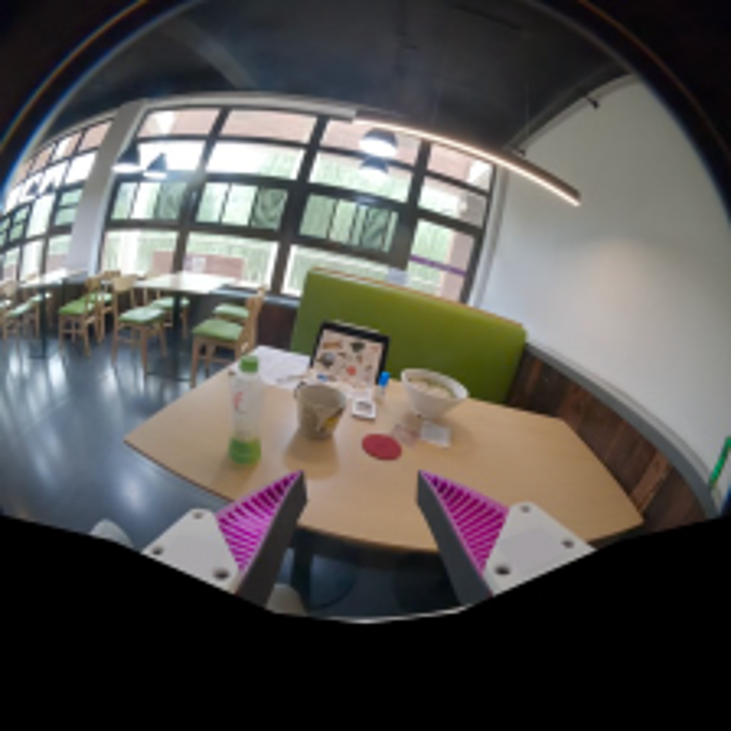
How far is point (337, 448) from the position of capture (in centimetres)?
52.5

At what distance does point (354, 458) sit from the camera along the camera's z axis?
0.504m

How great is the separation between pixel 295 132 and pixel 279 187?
0.825 metres

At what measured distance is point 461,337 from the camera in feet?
4.987

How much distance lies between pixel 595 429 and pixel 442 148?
356.8cm

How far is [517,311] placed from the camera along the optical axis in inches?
88.19

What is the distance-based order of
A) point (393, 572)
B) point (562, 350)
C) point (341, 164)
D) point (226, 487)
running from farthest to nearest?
point (341, 164)
point (562, 350)
point (393, 572)
point (226, 487)

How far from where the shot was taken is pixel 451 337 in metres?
1.523

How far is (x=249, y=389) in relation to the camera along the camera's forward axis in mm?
393

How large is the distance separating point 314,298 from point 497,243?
2482 mm

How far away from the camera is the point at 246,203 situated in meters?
2.818

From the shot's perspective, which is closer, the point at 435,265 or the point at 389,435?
the point at 389,435

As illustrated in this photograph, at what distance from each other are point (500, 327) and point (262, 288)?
2053mm

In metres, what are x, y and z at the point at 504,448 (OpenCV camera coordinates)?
(0.353, 0.215, 0.646)

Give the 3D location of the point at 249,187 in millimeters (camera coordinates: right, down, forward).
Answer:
(-1398, -2126, 2741)

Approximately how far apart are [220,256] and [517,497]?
145.79 inches

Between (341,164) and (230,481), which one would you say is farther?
(341,164)

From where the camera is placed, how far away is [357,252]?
3.232m

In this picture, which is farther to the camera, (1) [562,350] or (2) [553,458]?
(1) [562,350]

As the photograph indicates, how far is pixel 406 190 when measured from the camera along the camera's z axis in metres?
3.009

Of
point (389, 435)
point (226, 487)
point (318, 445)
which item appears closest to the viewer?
point (226, 487)

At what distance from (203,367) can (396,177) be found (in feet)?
10.066

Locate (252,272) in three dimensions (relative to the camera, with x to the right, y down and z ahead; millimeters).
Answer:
(-1391, -1132, 3206)
